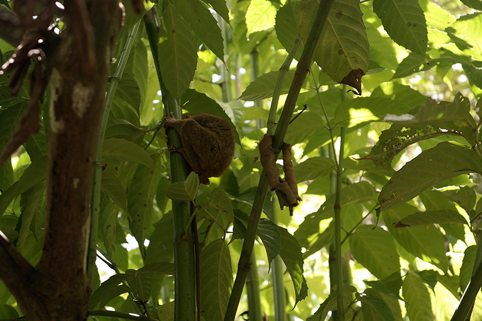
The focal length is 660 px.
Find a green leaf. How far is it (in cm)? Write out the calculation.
Position in the image: (424, 127)
Opposite edges: (367, 156), (469, 108)
Size in the image = sqrt((469 - 367)**2 + (156 - 108)**2) = 113 px
True size ~ 14.2 cm
Depth = focal length * true size / size in the image = 660 * 14.2 / 113 = 82.9 cm
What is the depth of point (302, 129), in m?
1.014
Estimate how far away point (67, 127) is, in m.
0.567
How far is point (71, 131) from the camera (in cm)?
56.7
